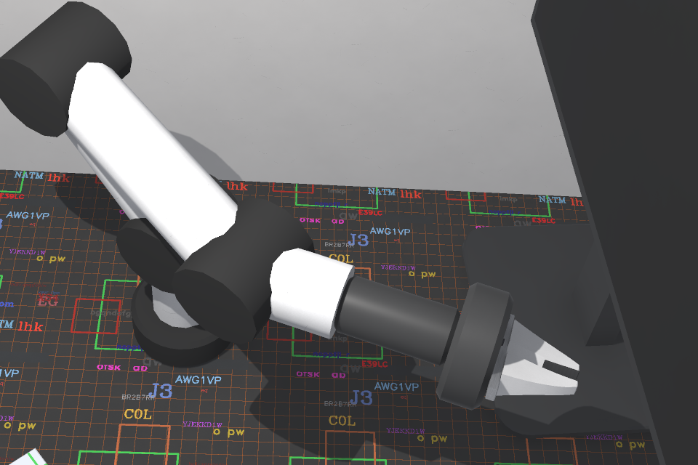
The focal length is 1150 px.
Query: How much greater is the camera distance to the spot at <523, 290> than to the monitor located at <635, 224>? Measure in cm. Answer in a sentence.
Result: The gap is 18.3 centimetres.
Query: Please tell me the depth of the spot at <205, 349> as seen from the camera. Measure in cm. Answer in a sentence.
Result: I'd estimate 95.6 centimetres.
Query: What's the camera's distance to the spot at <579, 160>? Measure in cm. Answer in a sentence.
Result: It's about 97.8 centimetres away.
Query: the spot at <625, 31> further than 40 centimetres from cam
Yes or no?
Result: yes
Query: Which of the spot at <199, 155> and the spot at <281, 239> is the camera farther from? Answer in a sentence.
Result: I think the spot at <199, 155>.
